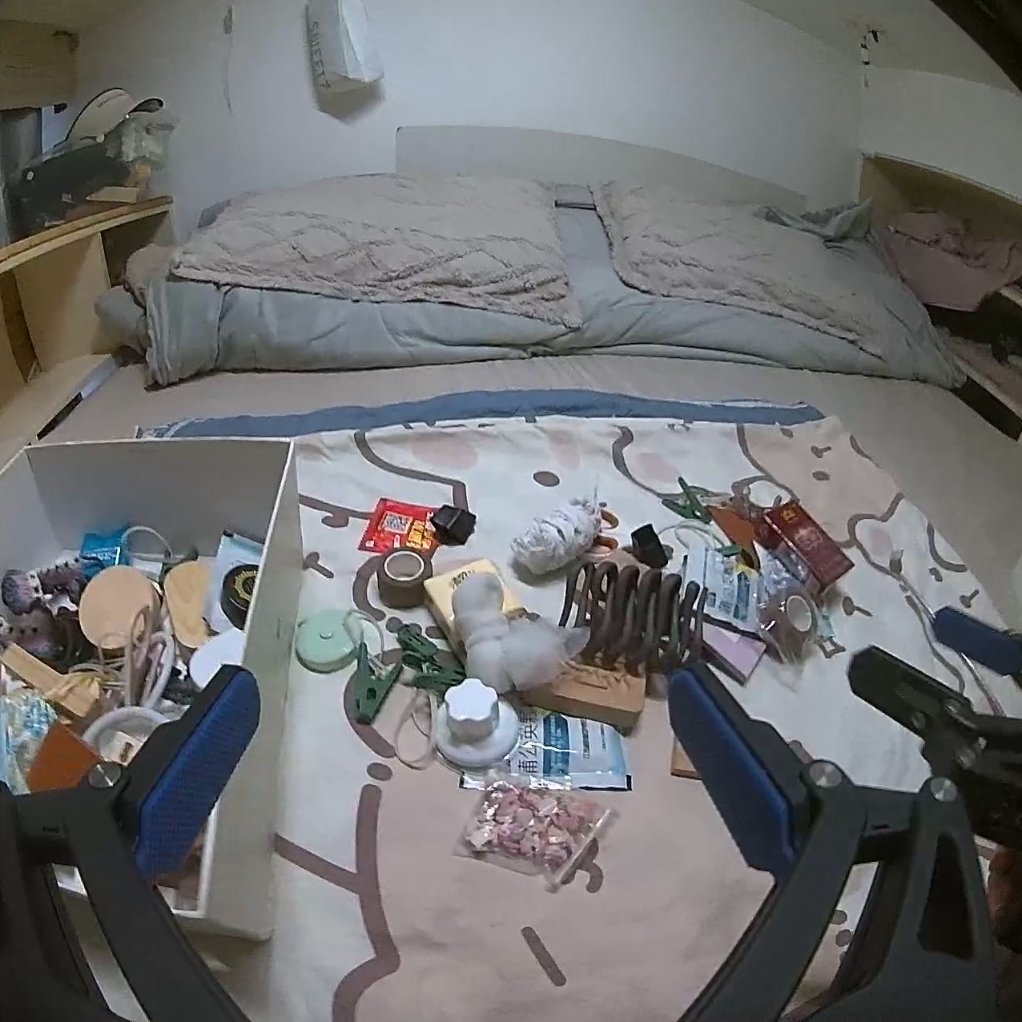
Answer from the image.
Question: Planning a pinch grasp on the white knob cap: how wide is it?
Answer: 1.1 in

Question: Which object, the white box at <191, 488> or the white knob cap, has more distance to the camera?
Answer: The white box

